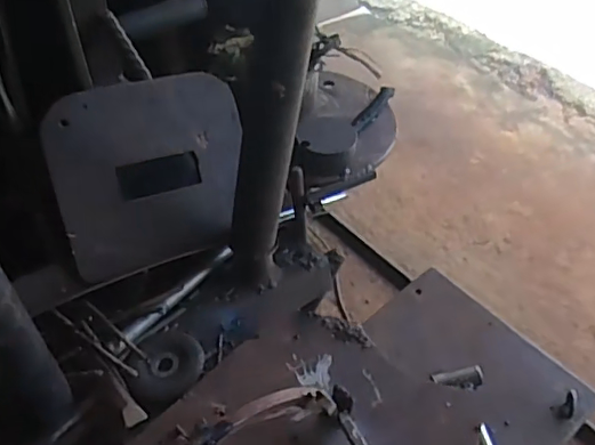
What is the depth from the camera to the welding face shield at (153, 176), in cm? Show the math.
Opposite edges: (51, 184), (241, 132)
Real span parallel to the image plane ~ 21.1 cm
Span in the image = sqrt((241 - 51)**2 + (184 - 132)**2) = 197 px
Focal length ~ 640 px
Distance = focal length * real span / span in the image = 640 * 21.1 / 197 = 68.5 cm
